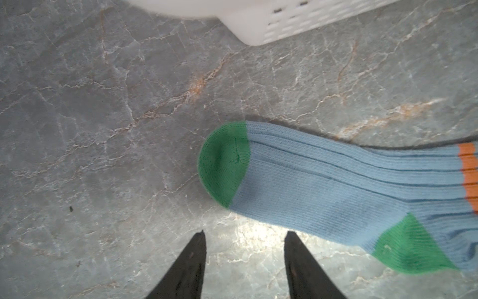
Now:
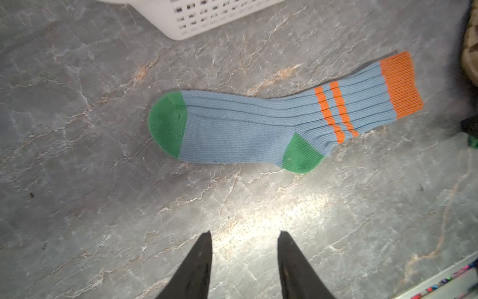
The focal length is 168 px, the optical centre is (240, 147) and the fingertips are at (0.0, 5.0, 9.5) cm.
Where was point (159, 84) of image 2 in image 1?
[218, 103]
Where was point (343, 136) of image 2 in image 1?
out of view
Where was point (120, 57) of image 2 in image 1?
[174, 61]
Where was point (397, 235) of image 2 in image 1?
out of view
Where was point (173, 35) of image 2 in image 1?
[250, 40]
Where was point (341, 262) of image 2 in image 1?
out of view
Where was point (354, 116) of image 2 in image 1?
out of view
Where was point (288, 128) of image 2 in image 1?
[398, 202]
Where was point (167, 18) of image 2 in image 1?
[254, 23]
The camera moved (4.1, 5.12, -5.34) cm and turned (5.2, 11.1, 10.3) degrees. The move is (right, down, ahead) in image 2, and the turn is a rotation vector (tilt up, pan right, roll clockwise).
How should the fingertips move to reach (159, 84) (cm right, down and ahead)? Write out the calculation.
In image 1: (218, 103)
Lens distortion: small
Without the rotation = (218, 103) rotated by (-5.2, -11.1, -10.3) degrees = (178, 125)
Shift in y = 125 - 84 = 41 px
Pixels from centre = 125 - 147 = -22 px
Depth = (focal length * move down - pixels from centre * move ahead) / shift = (168 * 5.12 - (-22) * (-5.34)) / 41 = (860.16 - 117.48) / 41 = 742.68 / 41 = 18.1 cm
Right of the camera ≈ -8.7 cm
Down from the camera ≈ -6.4 cm
From the fingertips = (right, down, depth) - fingertips = (-8.7, -6.4, 18.1) - (0.0, 5.0, 9.5) = (-8.7, -11.4, 8.6) cm
Is that point where the fingertips would close? no
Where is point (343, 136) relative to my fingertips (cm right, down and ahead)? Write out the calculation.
In image 1: out of view, so can't triangulate
Depth by eye ≈ 20.9 cm
Right of the camera ≈ 12.7 cm
Down from the camera ≈ -1.2 cm
From the fingertips = (right, down, depth) - fingertips = (12.7, -1.2, 20.9) - (0.0, 5.0, 9.5) = (12.7, -6.2, 11.4) cm
Is that point where the fingertips would close? no
